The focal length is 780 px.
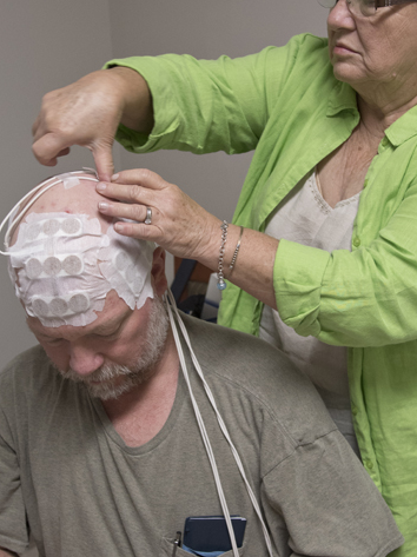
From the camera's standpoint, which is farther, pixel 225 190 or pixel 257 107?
pixel 225 190

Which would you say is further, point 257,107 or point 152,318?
point 257,107

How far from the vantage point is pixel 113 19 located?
2.69 metres

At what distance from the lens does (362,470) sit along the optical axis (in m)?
1.23

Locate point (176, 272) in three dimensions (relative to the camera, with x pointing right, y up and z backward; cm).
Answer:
(-9, 2, -214)

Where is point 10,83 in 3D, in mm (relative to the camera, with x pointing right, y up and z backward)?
(-598, 590, -2416)

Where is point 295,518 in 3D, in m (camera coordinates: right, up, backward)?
(0.13, -0.37, -1.18)

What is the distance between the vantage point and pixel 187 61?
1450 mm

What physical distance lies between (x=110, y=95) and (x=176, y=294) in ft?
3.06

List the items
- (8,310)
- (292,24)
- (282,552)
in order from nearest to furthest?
(282,552), (292,24), (8,310)

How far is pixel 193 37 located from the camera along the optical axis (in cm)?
244

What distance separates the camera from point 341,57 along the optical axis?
1267mm

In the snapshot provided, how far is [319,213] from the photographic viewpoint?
136cm

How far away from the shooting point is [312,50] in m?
1.49

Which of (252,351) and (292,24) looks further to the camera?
(292,24)

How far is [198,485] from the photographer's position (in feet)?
4.03

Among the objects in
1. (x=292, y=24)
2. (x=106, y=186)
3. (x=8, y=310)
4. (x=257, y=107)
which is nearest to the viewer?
(x=106, y=186)

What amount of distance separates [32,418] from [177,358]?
0.88 feet

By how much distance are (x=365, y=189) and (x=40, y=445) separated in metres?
0.68

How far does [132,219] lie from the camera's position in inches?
42.2

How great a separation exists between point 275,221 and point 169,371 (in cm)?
35

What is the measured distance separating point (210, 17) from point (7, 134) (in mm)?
710

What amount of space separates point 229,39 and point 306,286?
1448mm
